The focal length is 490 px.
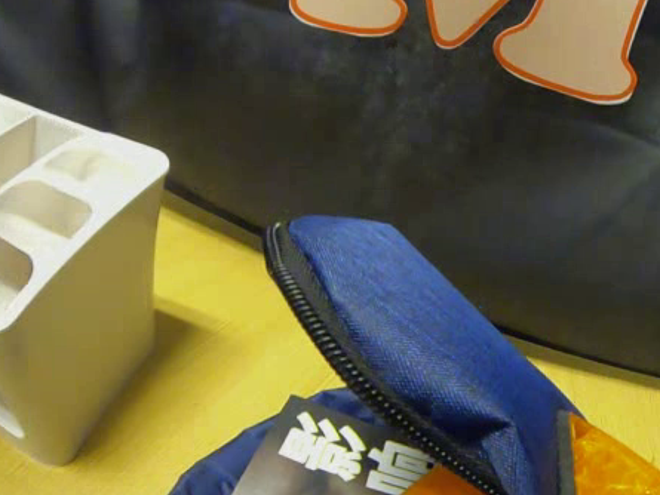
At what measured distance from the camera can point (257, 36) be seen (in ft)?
1.610

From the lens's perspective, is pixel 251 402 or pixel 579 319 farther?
pixel 579 319

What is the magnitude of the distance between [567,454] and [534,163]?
1.294 ft

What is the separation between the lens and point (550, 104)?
0.398 m

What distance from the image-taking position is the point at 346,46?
0.455 m

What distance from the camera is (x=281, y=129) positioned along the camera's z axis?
1.774 feet

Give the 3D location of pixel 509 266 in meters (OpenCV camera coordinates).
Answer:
(0.195, 0.024, 0.492)

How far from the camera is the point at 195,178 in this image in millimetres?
654

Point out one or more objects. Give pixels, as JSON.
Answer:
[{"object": "blue fabric schoolbag", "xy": [432, 357]}, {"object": "dark-covered book", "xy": [310, 483]}]

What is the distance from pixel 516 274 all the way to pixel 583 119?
20.9cm

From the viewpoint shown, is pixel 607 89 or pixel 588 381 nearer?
pixel 607 89

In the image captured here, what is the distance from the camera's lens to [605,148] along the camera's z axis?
393 millimetres

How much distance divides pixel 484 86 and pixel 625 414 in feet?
1.441

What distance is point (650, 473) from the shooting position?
0.274ft

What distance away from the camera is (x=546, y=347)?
0.543m

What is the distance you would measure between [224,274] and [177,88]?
0.272m

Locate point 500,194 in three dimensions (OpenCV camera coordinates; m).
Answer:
(0.174, -0.062, 0.461)

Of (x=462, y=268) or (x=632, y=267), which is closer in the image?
(x=632, y=267)
